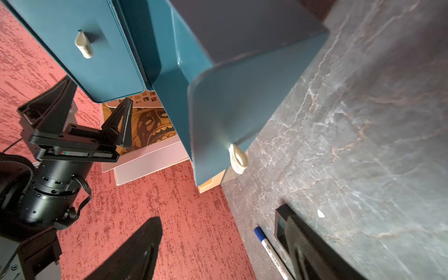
**How far does the hand need to go straight ahead to be even with the marker?**
4.4 in.

**Work out where to send the fingers, relative to themselves, to reach the drawer at (106, 75).**
6.0 in left / 2.5 in up / 6.1 in forward.

**Need the left-right offset of the marker wrt the fingertips.**
4.7 in right.

**In the wrist cam, what up/down offset separates the end effector's pointing axis from the marker?**
10.7 in down.

